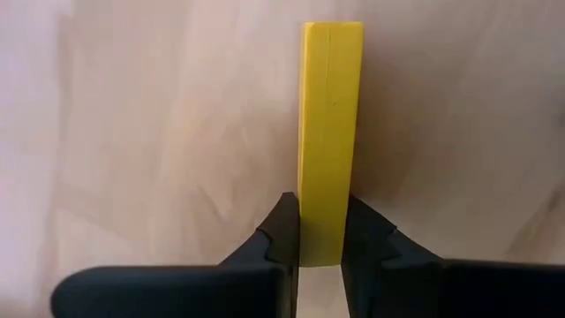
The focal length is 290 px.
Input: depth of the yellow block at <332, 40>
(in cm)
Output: around 7.1 centimeters
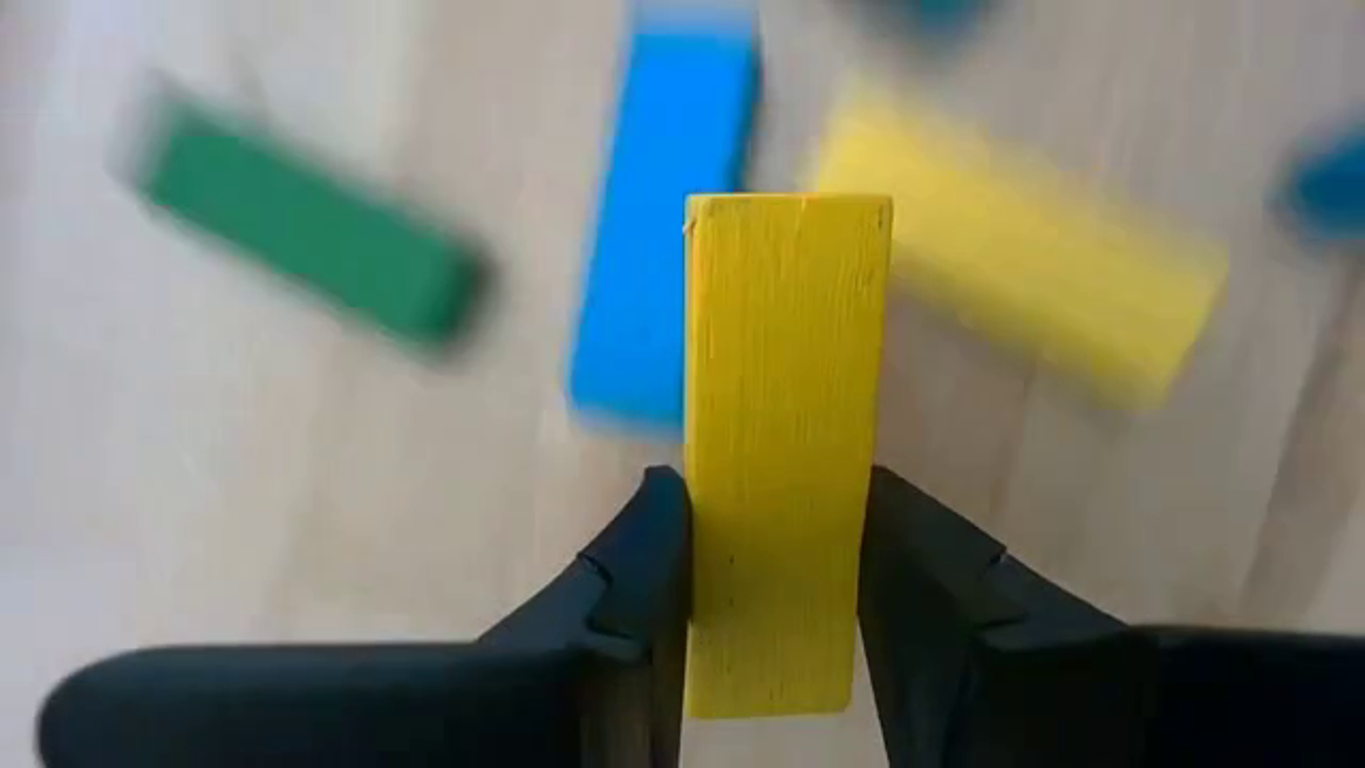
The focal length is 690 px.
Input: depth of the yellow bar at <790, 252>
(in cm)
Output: around 8.6 centimeters
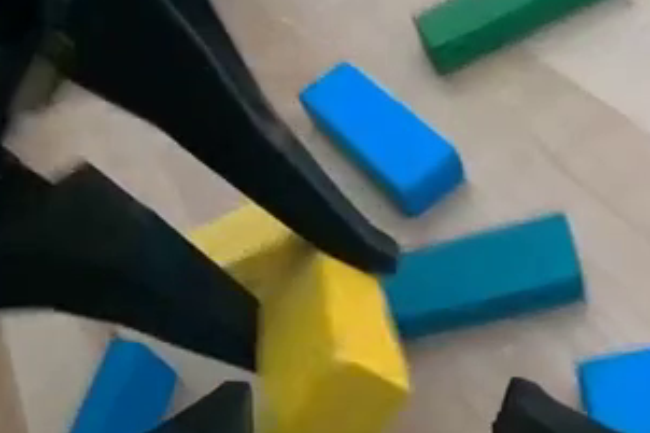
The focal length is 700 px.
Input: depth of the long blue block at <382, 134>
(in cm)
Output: around 24.8 centimeters
